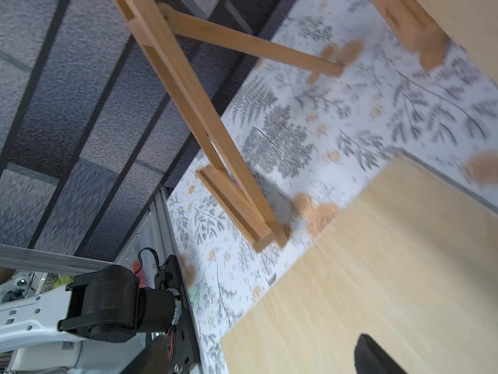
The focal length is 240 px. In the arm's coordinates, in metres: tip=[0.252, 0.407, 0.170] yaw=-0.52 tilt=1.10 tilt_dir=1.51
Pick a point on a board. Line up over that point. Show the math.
Board: pixel (421, 272)
Going straight down, the gripper lands at: (379, 345)
Offset right in the picture ≈ 0.044 m
Offset up in the picture ≈ 0.050 m
Picture right, in the arm's axes = (cos(yaw), sin(yaw)) = (cos(-0.52), sin(-0.52)) = (0.868, -0.497)
Picture up, in the arm's axes = (-sin(yaw), cos(yaw)) = (0.497, 0.868)
Move = offset right × picture right + offset up × picture up = 0.044 × (0.868, -0.497) + 0.050 × (0.497, 0.868) = (0.063, 0.022) m
New position = tip + move = (0.252, 0.407) + (0.063, 0.022) = (0.315, 0.429) m
Length of the move = √(0.063² + 0.022²) = 0.067 m
Lined up before the move (within 0.02 m)? 0.067 ≥ 0.02, so no
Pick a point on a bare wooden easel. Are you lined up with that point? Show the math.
Bare wooden easel: pixel (154, 21)
Going straight down, the gripper lands at: (379, 345)
Offset right in the picture ≈ -0.050 m
Offset up in the picture ≈ 0.192 m
Picture right, in the arm's axes = (cos(yaw), sin(yaw)) = (cos(-0.52), sin(-0.52)) = (0.868, -0.497)
Picture up, in the arm's axes = (-sin(yaw), cos(yaw)) = (0.497, 0.868)
Move = offset right × picture right + offset up × picture up = -0.050 × (0.868, -0.497) + 0.192 × (0.497, 0.868) = (0.052, 0.192) m
New position = tip + move = (0.252, 0.407) + (0.052, 0.192) = (0.304, 0.599) m
Length of the move = √(0.052² + 0.192²) = 0.199 m
Lined up (within 0.02 m)? 0.199 ≥ 0.02, so no
